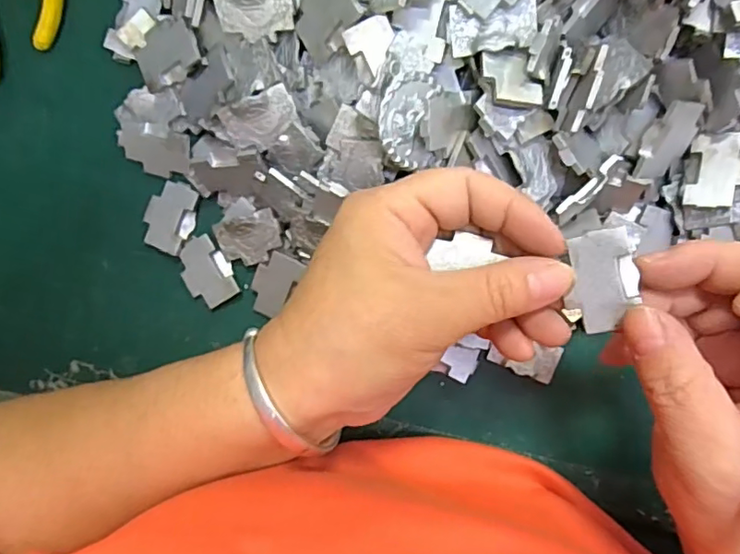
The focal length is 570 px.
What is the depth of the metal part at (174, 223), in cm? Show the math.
Edge pixels: (185, 183), (157, 249)
Physical size ≈ 3.7 cm
Apparent size = √((185 - 157)² + (249 - 183)²) = 72 px
Depth = focal length × physical size / apparent size = 570 × 3.7 / 72 = 29.3 cm
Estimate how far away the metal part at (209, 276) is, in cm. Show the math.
Edge pixels: (187, 241), (225, 302)
Physical size ≈ 3.7 cm
Apparent size = √((225 - 187)² + (302 - 241)²) = 72 px
Depth = focal length × physical size / apparent size = 570 × 3.7 / 72 = 29.3 cm
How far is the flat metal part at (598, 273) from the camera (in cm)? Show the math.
Edge pixels: (602, 228), (602, 333)
Physical size ≈ 3.7 cm
Apparent size = 333 - 228 = 105 px
Depth = focal length × physical size / apparent size = 570 × 3.7 / 105 = 20.1 cm
